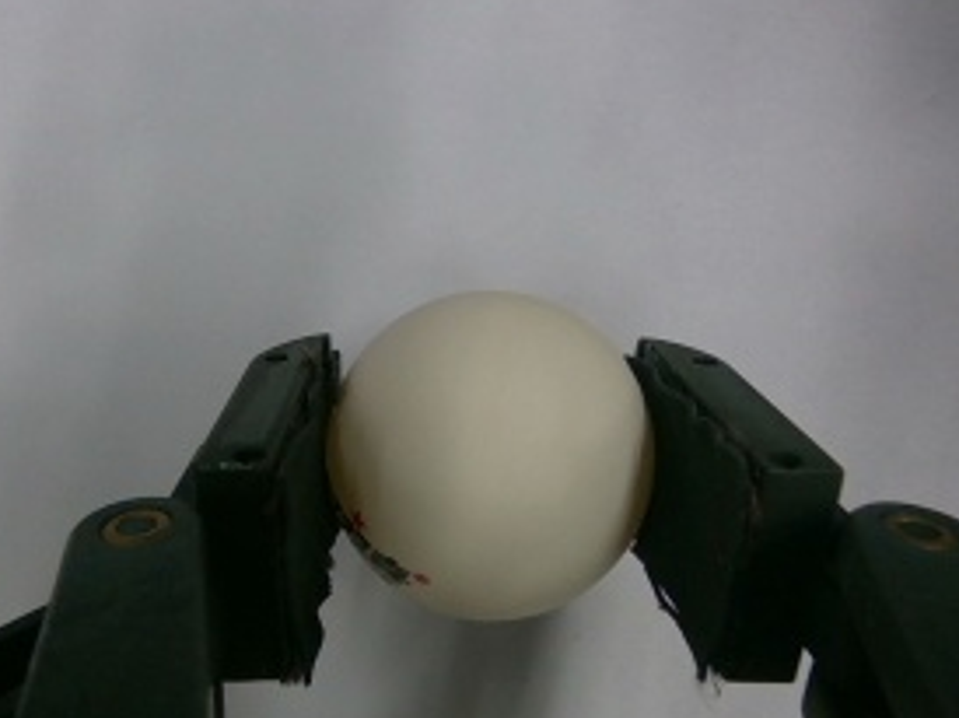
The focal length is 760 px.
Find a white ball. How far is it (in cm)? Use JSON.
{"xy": [488, 453], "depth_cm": 6.8}
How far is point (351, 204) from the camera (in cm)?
13.4
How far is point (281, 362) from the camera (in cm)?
9.2
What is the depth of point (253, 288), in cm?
13.3
